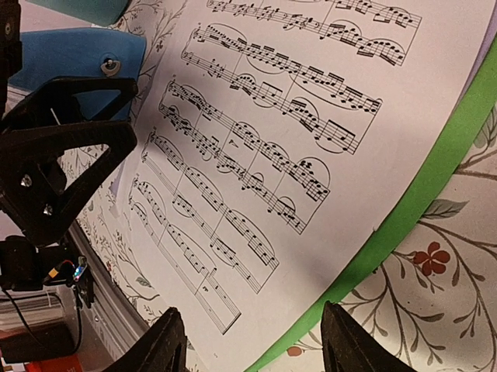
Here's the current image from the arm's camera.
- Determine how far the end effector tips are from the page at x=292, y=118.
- Approximately 3.8 inches.
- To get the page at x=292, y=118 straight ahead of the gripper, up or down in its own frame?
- Up.
